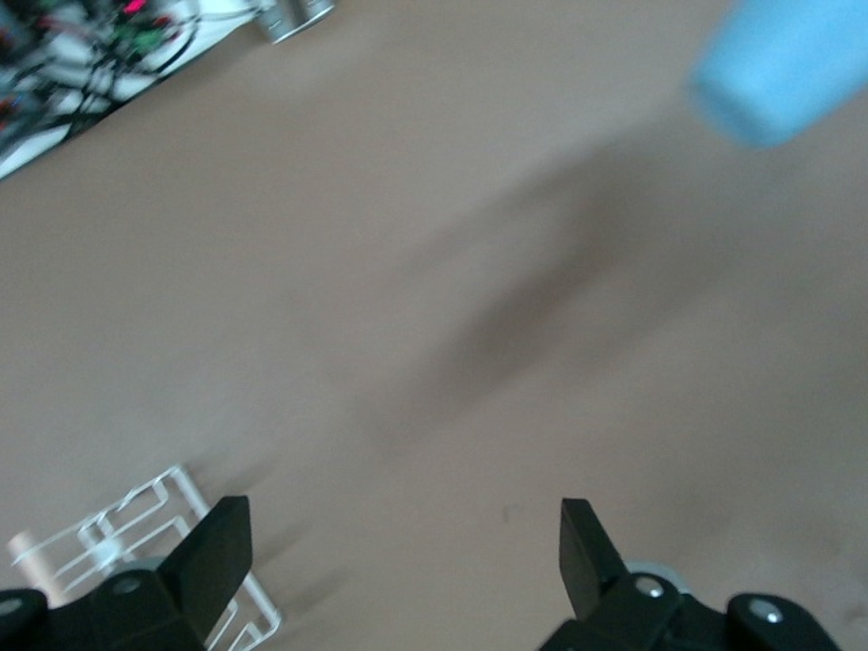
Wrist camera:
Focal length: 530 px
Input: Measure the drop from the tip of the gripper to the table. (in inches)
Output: Approximately 18.8 inches.
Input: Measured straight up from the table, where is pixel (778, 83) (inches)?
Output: Approximately 14.4 inches.
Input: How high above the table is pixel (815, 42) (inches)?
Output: Approximately 14.8 inches.
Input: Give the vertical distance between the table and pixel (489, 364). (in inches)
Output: Approximately 0.0 inches.
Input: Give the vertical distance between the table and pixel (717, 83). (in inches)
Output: Approximately 13.8 inches.
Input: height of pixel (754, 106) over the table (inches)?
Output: Approximately 14.0 inches.
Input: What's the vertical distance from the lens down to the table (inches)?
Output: Approximately 25.4 inches.
